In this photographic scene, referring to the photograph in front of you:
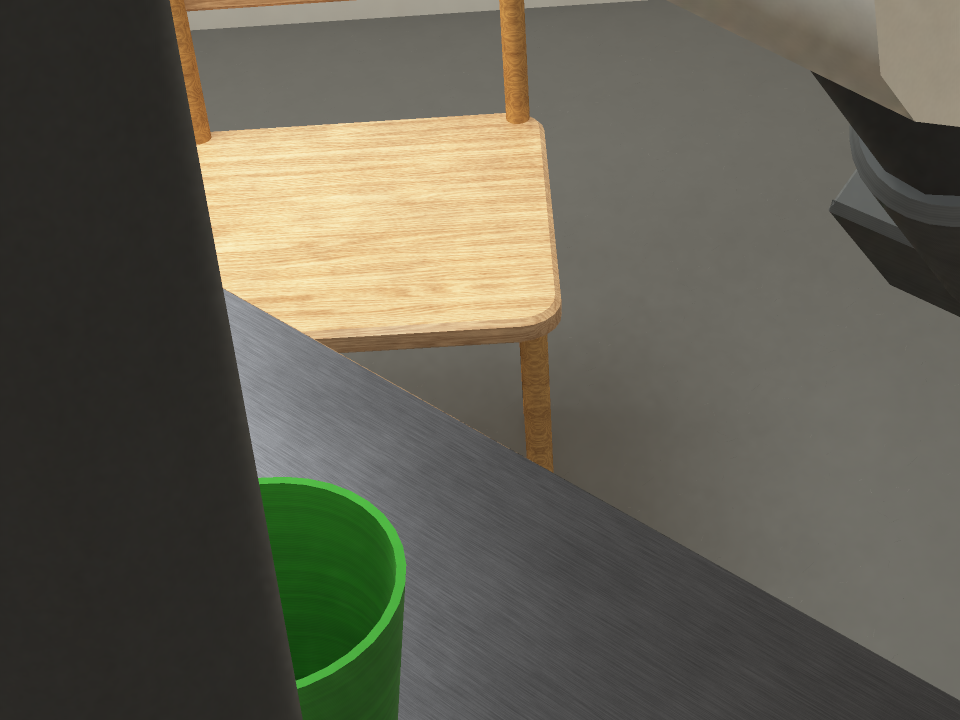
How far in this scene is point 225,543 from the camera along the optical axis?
0.653ft

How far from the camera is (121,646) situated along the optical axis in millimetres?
191

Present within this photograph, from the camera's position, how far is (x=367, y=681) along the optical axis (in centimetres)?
44.6

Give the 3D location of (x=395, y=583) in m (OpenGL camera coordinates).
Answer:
(-0.025, -0.067, -0.454)

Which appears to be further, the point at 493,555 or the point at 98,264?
the point at 493,555

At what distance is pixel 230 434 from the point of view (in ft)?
0.638

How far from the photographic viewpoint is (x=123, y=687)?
19.6 centimetres

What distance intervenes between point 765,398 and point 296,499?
1653mm

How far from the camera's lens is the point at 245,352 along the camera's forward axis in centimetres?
71.7

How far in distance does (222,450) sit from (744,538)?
173.7cm

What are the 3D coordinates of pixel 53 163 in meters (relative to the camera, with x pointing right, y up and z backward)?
(-0.043, 0.020, -0.153)

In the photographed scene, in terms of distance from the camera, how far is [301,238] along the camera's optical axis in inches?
64.27

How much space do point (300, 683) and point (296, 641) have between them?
10.0cm

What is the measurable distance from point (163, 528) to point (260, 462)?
0.473 meters

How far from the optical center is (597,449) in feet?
6.641

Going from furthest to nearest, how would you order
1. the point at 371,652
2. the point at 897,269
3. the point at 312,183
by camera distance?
the point at 312,183
the point at 371,652
the point at 897,269

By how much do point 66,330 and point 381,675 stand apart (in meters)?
0.306

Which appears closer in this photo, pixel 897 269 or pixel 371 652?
pixel 897 269

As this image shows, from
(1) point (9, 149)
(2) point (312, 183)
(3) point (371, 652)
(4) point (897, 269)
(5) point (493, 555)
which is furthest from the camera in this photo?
(2) point (312, 183)

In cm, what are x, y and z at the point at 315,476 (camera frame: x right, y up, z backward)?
(-7.0, -4.9, -64.7)

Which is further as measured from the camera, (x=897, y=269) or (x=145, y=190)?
(x=897, y=269)

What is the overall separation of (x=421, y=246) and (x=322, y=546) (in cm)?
112.0

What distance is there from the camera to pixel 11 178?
15.1cm
